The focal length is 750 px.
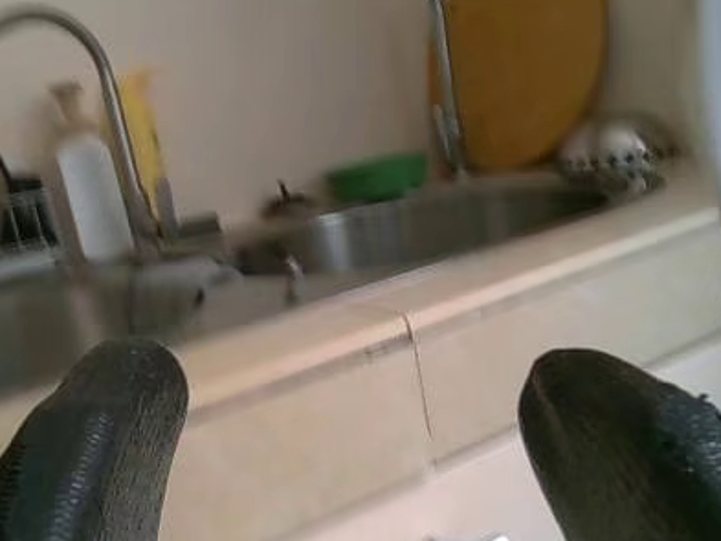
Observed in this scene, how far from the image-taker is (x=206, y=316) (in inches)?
18.28

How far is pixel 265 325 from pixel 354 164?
2.062ft

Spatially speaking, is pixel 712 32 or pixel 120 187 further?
pixel 120 187

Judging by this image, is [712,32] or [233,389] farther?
[233,389]

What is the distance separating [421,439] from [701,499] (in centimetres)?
31.9

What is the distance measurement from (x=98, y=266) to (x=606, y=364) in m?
0.756

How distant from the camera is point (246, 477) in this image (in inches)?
13.05

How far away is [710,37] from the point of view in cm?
14.7

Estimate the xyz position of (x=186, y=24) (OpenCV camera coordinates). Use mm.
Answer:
(-207, -290, 878)

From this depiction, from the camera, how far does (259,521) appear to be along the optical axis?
0.337 metres

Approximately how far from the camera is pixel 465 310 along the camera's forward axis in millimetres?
386

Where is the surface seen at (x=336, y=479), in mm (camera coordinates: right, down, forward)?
(-12, 101, 355)

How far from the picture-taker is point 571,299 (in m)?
0.424

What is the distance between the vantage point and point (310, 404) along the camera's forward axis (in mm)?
344

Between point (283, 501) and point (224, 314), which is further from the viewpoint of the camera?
point (224, 314)

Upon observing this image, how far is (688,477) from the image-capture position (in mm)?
68

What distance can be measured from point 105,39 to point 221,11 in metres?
0.144
